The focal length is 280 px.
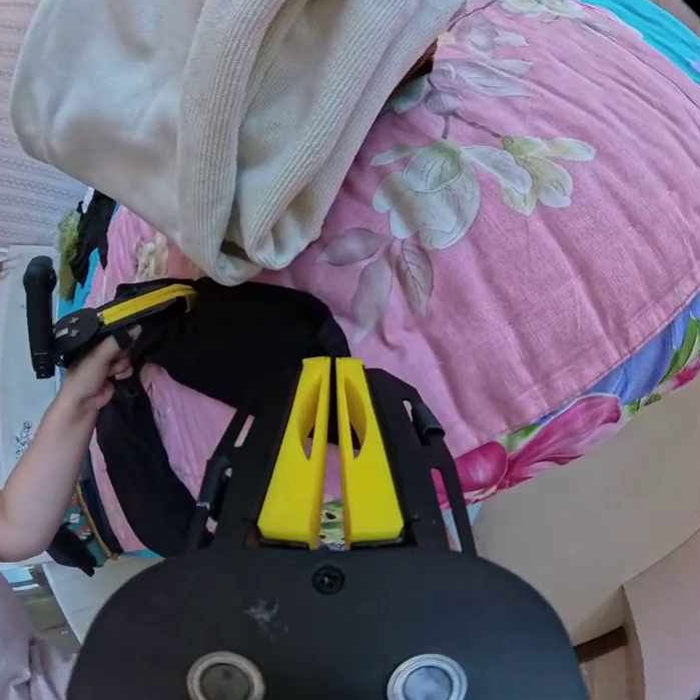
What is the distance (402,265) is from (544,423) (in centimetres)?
13.0

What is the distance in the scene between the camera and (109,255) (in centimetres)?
52.1

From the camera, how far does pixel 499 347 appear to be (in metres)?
0.147

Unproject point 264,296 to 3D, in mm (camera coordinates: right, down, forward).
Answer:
(-70, -44, 221)

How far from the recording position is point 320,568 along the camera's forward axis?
0.044 meters

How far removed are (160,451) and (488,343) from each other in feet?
1.333

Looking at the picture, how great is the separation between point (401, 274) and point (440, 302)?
3.1 cm

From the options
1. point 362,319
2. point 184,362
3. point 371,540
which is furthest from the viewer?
point 184,362

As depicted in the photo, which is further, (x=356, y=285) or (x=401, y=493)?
(x=356, y=285)

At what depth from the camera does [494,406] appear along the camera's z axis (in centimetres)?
15.1

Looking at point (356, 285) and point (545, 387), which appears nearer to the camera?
point (545, 387)

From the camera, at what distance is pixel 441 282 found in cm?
16.2

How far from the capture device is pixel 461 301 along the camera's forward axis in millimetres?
157

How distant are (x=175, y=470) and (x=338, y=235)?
34.6 cm

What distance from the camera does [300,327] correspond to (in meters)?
0.206

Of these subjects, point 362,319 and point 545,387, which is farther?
point 362,319

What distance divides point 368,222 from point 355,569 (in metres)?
0.193

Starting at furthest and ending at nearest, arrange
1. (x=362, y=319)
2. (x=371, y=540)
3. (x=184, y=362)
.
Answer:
(x=184, y=362) → (x=362, y=319) → (x=371, y=540)

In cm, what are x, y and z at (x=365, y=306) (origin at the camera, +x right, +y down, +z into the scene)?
(1.0, -2.9, 18.7)

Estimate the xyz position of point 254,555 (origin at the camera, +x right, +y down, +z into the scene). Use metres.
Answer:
(-0.019, 0.041, 0.045)

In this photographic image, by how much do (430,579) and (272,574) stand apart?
0.101 feet

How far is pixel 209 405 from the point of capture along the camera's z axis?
0.264 m

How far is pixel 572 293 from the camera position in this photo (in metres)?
0.126
